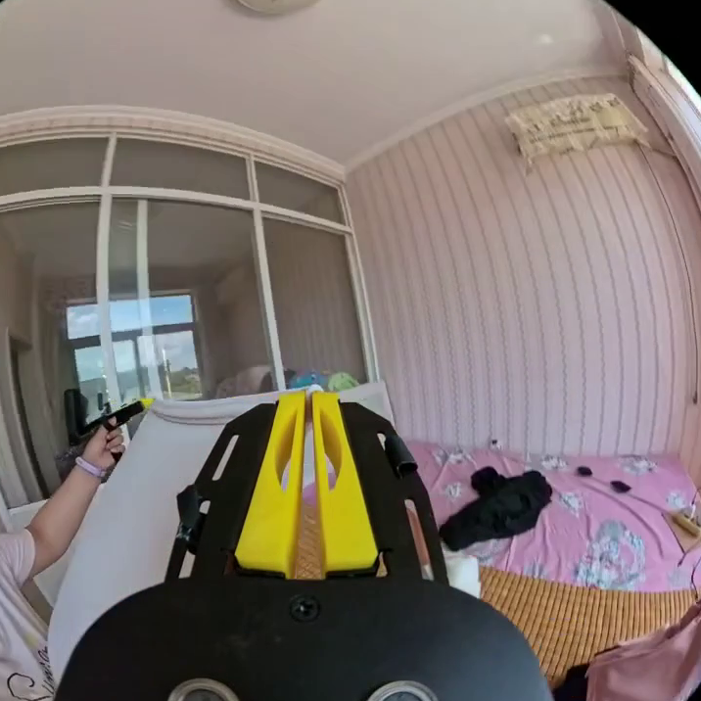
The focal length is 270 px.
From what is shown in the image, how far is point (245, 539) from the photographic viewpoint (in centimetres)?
5.2

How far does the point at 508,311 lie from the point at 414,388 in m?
0.899

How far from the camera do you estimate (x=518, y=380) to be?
5.408ft

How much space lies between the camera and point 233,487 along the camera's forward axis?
6.5 centimetres

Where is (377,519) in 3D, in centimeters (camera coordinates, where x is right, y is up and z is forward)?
(0.8, -4.3, 6.2)

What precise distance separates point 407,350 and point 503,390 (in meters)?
0.768

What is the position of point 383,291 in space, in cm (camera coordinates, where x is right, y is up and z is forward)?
(26.6, 47.3, 219.7)

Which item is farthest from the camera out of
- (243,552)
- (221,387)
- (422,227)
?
(422,227)

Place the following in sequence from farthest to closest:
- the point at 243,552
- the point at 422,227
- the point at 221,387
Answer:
1. the point at 422,227
2. the point at 221,387
3. the point at 243,552

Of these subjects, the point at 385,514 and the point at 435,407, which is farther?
the point at 435,407

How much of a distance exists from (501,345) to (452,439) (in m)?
0.771

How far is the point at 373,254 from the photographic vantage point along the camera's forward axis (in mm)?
2193

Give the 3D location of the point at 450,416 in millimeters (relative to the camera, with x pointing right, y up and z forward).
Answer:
(758, -466, 1955)

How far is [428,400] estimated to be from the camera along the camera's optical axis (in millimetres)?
2062

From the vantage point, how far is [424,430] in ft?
6.862

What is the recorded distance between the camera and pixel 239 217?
151.4 cm

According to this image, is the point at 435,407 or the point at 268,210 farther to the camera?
the point at 435,407

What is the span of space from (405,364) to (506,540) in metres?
1.463

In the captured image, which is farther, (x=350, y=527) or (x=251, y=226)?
(x=251, y=226)

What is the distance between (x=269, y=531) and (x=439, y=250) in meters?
2.055

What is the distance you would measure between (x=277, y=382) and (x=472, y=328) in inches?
52.58

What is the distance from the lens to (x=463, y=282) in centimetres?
179.3

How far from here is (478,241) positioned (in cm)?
167.3
